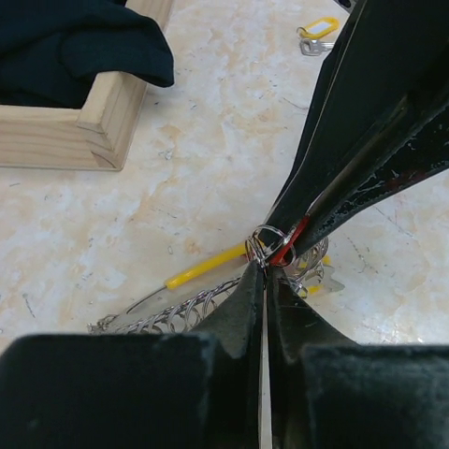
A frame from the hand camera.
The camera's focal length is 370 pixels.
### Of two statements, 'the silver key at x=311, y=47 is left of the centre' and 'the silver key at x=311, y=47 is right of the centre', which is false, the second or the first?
The first

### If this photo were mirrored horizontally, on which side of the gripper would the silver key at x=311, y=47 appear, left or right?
Left

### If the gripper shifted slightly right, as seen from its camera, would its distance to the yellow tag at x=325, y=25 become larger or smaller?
Smaller

